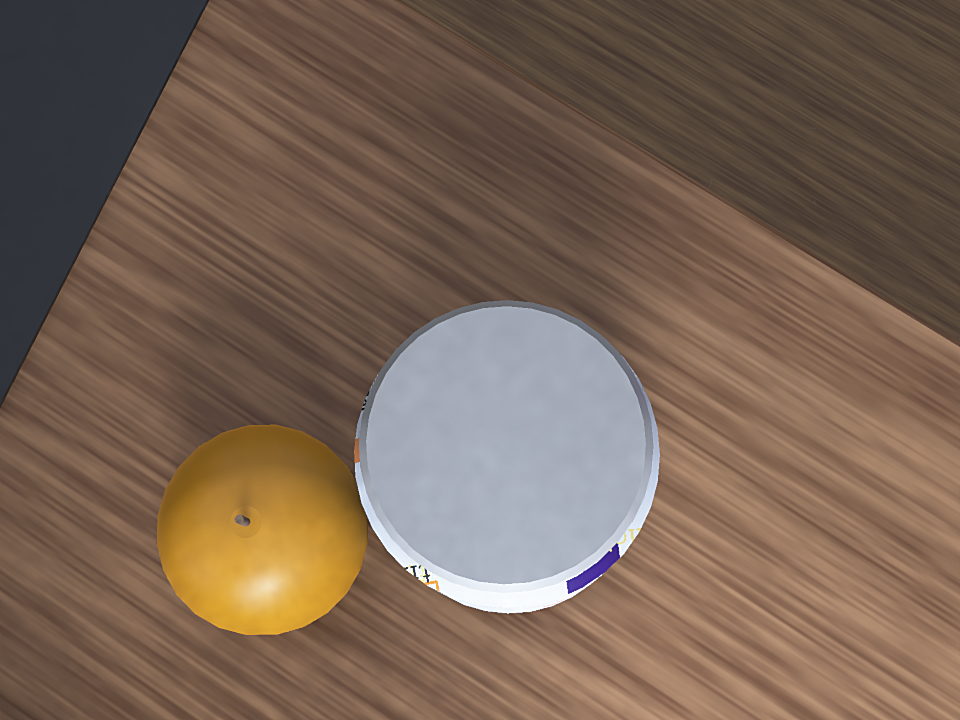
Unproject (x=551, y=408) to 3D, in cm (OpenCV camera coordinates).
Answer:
(1.8, 1.2, 37.3)

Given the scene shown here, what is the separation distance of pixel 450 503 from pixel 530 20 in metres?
0.961

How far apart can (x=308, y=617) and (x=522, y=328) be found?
11.9 centimetres

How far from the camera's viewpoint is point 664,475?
0.479 m

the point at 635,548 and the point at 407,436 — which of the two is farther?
the point at 635,548

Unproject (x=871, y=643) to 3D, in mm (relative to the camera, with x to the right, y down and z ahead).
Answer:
(121, 87, 468)

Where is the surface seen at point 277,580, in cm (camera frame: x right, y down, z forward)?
(-5.7, 6.2, 42.4)

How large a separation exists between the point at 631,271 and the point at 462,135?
72 mm

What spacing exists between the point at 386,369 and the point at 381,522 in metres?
0.038

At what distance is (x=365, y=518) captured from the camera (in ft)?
1.469

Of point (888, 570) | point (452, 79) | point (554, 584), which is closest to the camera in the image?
point (554, 584)

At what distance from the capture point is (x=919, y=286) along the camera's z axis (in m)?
1.224

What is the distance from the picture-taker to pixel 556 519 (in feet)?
1.208

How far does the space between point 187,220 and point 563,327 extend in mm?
173

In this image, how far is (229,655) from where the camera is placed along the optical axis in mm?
473

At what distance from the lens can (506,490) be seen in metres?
0.370

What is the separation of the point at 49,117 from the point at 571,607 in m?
0.235

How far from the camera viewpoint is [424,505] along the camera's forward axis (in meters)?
0.370

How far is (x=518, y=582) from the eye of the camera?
14.39 inches

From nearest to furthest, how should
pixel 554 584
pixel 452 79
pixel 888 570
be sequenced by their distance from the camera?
pixel 554 584, pixel 888 570, pixel 452 79

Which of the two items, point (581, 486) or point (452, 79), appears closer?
point (581, 486)

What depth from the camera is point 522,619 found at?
0.472 metres
